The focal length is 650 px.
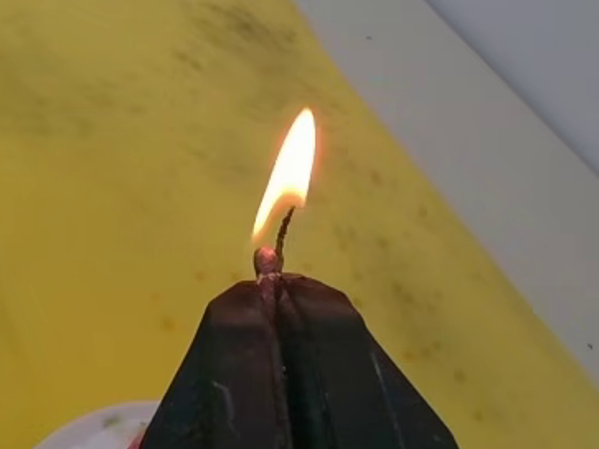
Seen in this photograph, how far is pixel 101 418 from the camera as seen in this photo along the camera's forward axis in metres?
0.200

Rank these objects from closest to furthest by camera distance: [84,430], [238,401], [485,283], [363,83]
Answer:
[238,401]
[84,430]
[485,283]
[363,83]

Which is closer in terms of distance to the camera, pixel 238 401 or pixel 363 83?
pixel 238 401

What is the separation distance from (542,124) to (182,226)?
0.440m

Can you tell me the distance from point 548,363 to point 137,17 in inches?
12.57

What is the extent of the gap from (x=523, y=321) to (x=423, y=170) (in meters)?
0.121

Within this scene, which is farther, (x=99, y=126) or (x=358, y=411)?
(x=99, y=126)

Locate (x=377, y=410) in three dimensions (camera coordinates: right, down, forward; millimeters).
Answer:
(8, 19, 68)

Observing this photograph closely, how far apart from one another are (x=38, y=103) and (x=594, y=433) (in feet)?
1.086

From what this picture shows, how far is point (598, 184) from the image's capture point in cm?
59.6

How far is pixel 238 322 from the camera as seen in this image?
0.256ft

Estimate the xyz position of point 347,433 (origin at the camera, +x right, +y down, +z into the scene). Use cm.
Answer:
(0.5, 2.1, 6.5)

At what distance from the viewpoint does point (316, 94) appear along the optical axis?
1.475 feet

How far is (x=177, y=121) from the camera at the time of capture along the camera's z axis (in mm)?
349

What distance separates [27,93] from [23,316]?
0.131m

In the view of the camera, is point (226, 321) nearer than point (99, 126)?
Yes

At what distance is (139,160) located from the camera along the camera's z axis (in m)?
0.312

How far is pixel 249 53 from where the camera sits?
0.443 m

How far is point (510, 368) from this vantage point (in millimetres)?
354

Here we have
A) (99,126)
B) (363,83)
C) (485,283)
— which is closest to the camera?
(99,126)

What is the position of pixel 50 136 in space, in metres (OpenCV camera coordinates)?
(-0.118, -0.042, 0.292)

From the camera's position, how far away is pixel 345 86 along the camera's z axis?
48.2cm

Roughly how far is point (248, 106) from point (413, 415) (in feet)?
1.127
